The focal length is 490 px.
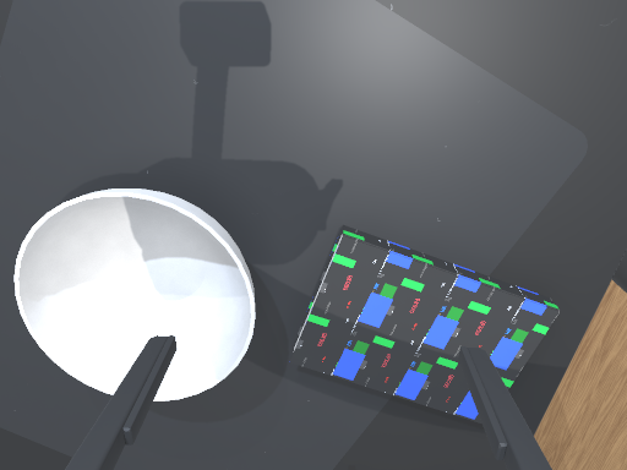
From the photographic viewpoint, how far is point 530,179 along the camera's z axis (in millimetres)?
361

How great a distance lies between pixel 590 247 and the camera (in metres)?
0.38

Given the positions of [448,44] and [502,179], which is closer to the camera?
[448,44]

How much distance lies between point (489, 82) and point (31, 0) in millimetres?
311

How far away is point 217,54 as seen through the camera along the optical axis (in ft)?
1.10

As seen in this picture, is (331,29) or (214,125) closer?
(331,29)

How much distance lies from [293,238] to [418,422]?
0.21 metres

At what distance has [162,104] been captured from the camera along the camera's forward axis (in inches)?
13.78

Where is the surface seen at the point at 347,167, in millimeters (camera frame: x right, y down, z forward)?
(25, -50, 362)

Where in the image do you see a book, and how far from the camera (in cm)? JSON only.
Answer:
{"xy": [415, 322], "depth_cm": 38.9}

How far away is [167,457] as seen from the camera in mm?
482

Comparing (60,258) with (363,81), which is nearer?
(363,81)

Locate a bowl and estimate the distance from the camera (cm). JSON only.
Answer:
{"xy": [135, 289], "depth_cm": 40.4}

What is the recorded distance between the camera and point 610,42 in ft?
1.06

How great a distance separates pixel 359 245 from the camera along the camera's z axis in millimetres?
365

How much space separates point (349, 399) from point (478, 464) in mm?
145

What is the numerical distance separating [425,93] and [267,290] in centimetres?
19.5

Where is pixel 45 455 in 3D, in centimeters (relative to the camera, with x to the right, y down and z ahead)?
(-26.5, 21.9, 48.8)

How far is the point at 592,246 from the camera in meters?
0.38
